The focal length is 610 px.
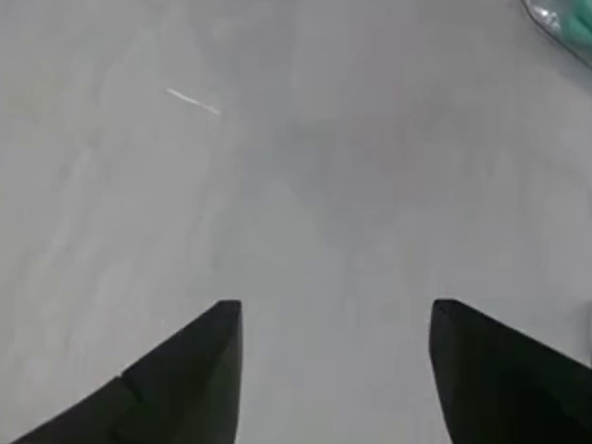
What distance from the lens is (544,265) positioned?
370 mm

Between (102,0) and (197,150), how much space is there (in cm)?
8.9

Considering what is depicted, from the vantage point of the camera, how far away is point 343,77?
1.155 ft

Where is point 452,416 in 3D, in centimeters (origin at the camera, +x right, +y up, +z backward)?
(2.4, -3.0, -9.6)

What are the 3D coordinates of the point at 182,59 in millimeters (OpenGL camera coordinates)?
(-57, 81, -300)

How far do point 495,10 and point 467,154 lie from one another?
0.158 metres

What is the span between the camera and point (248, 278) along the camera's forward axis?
0.268m

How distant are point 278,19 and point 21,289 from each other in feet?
0.689

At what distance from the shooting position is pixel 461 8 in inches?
17.56

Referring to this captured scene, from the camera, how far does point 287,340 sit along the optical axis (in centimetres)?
26.5

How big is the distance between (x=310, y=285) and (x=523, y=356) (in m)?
0.202

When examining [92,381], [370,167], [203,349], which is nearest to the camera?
[203,349]

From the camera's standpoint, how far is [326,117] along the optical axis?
0.332 m

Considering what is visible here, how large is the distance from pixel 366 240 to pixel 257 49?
11.9 cm

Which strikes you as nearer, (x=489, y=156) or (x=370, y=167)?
(x=370, y=167)

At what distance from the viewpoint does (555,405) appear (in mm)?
68

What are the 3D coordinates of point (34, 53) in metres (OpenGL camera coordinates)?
(-0.115, 0.074, -0.261)

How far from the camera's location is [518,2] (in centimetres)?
49.0

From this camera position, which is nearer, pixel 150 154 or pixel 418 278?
pixel 150 154

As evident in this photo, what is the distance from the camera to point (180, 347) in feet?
0.271

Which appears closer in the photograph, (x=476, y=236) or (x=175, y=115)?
(x=175, y=115)

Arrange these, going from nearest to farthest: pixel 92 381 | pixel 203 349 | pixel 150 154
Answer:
pixel 203 349 → pixel 92 381 → pixel 150 154

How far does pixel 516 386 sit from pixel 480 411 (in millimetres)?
12
